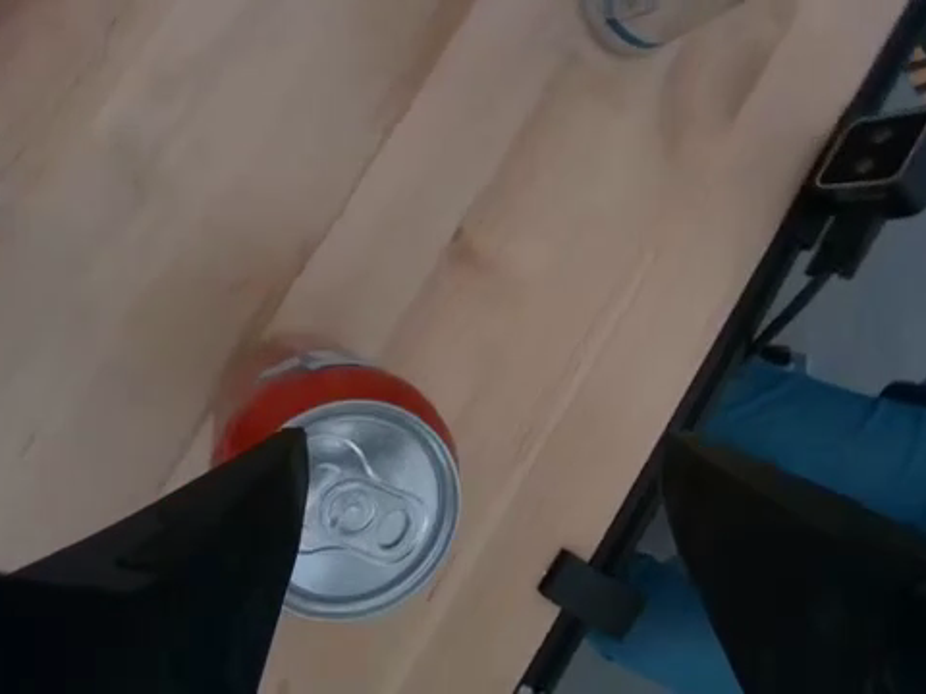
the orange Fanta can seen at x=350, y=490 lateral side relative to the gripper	Left
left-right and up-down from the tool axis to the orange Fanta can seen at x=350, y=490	Left by 3.1 cm, then down by 2.5 cm
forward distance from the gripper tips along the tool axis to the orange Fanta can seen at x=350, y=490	3.0 cm
